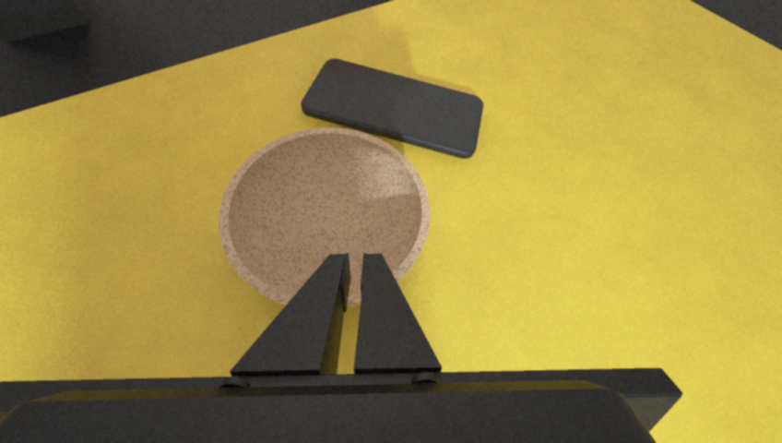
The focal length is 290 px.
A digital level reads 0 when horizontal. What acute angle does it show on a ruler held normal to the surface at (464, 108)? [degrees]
About 90 degrees
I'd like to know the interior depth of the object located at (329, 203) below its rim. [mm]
About 29 mm
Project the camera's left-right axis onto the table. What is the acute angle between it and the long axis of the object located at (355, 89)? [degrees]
About 15 degrees
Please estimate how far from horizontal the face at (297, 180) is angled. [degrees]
About 34 degrees
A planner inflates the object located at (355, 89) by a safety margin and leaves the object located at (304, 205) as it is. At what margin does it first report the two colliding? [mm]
About 35 mm
